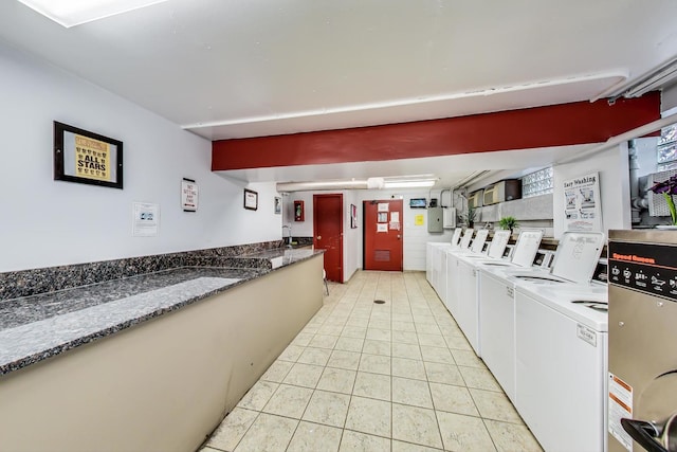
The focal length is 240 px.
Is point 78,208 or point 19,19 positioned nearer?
point 19,19

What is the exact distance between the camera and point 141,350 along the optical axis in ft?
3.51

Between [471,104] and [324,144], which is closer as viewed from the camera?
[471,104]

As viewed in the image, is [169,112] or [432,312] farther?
[432,312]

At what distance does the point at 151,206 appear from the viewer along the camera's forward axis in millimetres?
1874

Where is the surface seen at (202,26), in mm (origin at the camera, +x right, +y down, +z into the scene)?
(-610, -892, 1079)

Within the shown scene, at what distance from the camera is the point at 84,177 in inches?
57.4

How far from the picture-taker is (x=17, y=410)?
2.30ft

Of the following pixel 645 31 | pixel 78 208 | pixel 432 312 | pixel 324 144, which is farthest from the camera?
pixel 432 312

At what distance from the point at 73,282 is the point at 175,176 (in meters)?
1.04

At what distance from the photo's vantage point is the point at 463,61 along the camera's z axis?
131 cm

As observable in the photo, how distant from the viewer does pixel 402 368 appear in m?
2.11

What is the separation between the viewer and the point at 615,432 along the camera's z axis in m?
0.85

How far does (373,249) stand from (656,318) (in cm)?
608

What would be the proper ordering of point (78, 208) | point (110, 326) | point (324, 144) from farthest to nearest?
point (324, 144), point (78, 208), point (110, 326)

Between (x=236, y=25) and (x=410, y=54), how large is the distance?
2.79 feet

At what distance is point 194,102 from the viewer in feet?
5.73

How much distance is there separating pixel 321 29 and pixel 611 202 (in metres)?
2.31

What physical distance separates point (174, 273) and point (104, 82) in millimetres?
1336

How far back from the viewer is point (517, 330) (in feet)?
5.07

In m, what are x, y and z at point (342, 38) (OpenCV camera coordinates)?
(0.02, -0.89, 1.14)

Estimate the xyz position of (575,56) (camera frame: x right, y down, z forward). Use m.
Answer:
(1.26, -0.90, 1.27)

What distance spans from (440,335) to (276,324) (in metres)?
1.86
